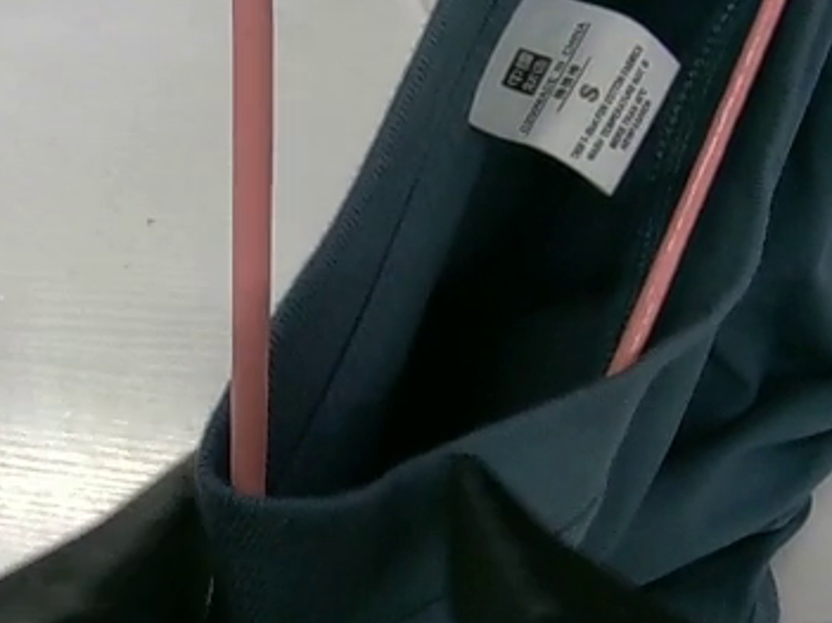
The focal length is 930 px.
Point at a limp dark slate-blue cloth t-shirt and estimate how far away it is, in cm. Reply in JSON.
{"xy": [773, 342], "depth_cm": 31.5}
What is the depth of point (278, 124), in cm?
42.9
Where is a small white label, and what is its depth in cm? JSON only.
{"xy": [572, 86], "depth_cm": 15.6}
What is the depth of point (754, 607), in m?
0.349
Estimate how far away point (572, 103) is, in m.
0.156
